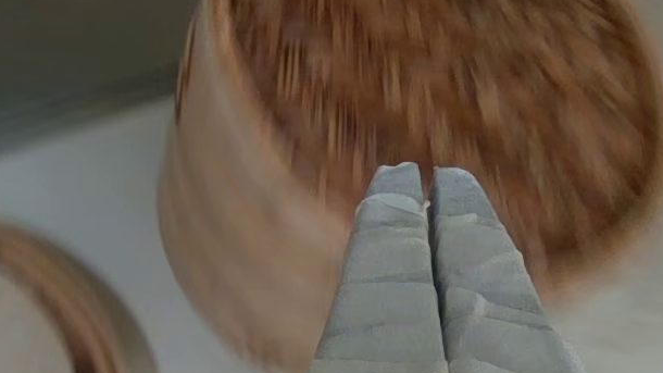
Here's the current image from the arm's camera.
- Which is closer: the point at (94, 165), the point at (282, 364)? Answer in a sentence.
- Between the point at (94, 165) and the point at (282, 364), the lens is nearest to the point at (282, 364).
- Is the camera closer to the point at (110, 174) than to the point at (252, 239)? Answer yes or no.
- no
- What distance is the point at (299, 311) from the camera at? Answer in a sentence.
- From where the picture was taken, the point at (299, 311) is about 0.374 meters away.
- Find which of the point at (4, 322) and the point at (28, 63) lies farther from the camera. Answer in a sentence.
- As for the point at (4, 322) and the point at (28, 63), the farther away is the point at (28, 63).
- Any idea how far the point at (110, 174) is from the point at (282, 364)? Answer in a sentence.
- The Euclidean distance from the point at (110, 174) to the point at (282, 364) measures 0.192 meters.
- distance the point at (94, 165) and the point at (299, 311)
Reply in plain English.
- Straight-line distance, the point at (94, 165) to the point at (299, 311): 0.226 meters.
